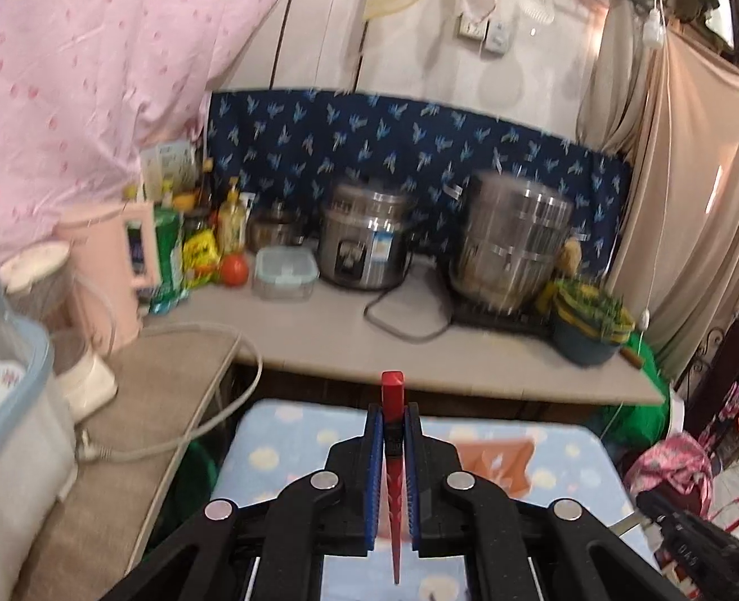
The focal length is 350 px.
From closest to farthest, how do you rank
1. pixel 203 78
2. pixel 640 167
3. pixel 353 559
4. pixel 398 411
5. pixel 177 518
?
1. pixel 398 411
2. pixel 353 559
3. pixel 177 518
4. pixel 203 78
5. pixel 640 167

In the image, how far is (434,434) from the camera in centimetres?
54.7

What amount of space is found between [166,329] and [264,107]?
0.750 m

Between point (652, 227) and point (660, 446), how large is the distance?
0.735 metres

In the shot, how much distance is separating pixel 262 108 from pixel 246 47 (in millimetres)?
296

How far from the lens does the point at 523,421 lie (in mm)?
854

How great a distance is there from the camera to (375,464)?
0.085 m

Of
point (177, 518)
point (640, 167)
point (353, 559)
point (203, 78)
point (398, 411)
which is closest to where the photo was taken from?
point (398, 411)

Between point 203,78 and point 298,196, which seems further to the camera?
point 298,196

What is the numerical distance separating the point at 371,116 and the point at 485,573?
3.549 feet

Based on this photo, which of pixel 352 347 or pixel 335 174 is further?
pixel 335 174

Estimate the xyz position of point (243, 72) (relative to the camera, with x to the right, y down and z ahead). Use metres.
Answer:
(-0.450, -0.795, 0.959)

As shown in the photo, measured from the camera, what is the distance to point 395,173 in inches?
40.50

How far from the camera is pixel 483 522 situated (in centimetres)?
5.6

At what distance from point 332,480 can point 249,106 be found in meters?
1.152

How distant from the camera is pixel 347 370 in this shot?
0.622 metres

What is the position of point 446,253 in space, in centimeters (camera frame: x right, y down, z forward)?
(26.6, -16.7, 118.4)

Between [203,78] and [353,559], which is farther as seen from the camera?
[203,78]

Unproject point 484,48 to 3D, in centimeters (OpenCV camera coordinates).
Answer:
(36.8, -86.4, 89.5)

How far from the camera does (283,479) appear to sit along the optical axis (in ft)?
1.440

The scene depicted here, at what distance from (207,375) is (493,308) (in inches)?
25.86

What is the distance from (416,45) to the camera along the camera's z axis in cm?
91.7

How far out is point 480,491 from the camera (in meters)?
0.067
